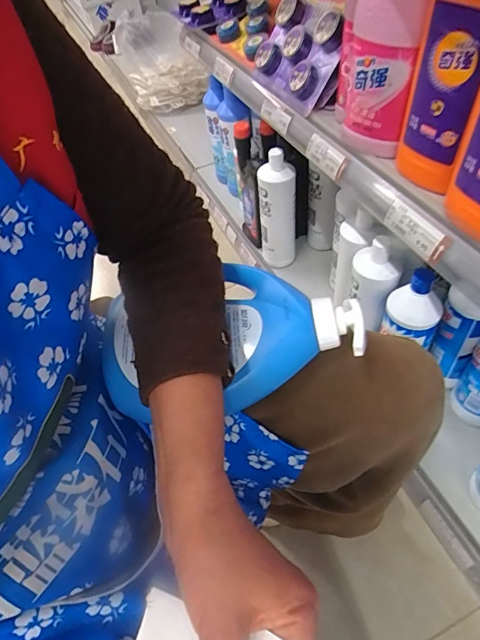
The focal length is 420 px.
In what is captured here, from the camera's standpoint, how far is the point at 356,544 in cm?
72.6

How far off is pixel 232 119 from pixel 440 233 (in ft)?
2.196

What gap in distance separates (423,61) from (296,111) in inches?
9.60

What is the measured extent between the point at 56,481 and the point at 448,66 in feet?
1.702

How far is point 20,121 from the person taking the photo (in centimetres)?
20.0

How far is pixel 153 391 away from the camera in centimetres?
28.4

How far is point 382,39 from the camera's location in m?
0.463

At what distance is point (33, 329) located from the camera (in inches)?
9.11

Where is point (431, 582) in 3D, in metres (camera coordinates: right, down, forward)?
(0.307, 0.419, 0.681)

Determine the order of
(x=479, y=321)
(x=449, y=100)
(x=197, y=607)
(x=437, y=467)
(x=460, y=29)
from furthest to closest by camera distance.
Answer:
(x=437, y=467)
(x=479, y=321)
(x=449, y=100)
(x=460, y=29)
(x=197, y=607)

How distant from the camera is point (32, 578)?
10.72 inches

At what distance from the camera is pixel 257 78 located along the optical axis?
741 millimetres

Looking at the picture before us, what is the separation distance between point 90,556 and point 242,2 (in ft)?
3.422

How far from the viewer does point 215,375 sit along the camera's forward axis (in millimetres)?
282

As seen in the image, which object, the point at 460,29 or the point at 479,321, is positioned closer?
the point at 460,29

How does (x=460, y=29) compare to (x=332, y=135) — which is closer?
(x=460, y=29)

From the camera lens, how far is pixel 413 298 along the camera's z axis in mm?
572

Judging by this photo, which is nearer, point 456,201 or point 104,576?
point 104,576

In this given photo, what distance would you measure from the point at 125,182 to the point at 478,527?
64.8 cm

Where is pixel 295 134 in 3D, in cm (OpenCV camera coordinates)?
(9.0, -30.1, 67.0)

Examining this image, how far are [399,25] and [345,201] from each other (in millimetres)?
293

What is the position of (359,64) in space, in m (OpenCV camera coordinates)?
(0.144, -0.309, 0.494)

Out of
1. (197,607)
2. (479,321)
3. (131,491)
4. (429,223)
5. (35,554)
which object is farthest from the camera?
(479,321)
